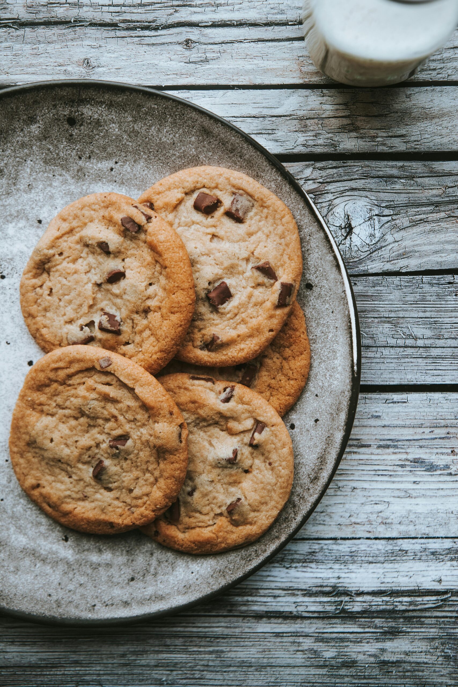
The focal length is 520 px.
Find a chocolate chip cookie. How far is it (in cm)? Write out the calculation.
Position in the image: (232, 260)
Edge pixels: (214, 167), (250, 359)
Span in the image = sqrt((250 - 214)^2 + (359 - 167)^2) = 195 px
Actual span: about 9.0 cm
Depth = focal length * actual span / span in the image = 520 * 9.0 / 195 = 24.0 cm
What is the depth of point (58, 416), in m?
0.233
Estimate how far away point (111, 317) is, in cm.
23.0
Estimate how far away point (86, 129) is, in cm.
24.9
